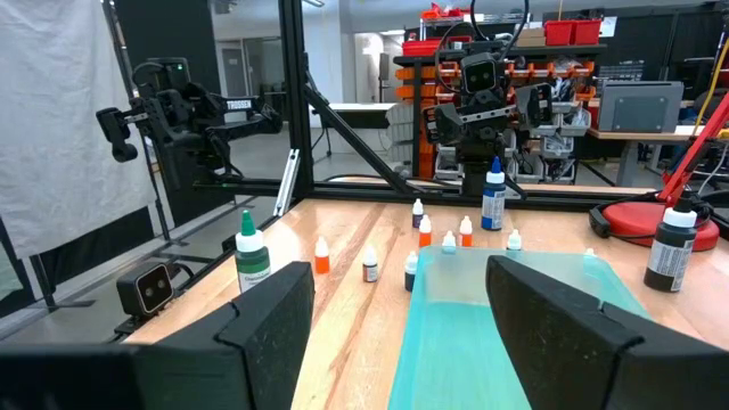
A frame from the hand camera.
1. which one's closer to the fingertips, the small orange bottle at (x=322, y=249) or the small dark bottle at (x=672, y=248)?
A) the small orange bottle
B) the small dark bottle
A
2. Hey, the gripper's getting a bit close to the white cap at (x=515, y=238) — which way should it scoot sideways to line up?
A) right
B) left
A
3. Would the fingertips move past the white cap at (x=515, y=238) with the gripper advancing 14 centimeters?
A) Yes
B) No
B
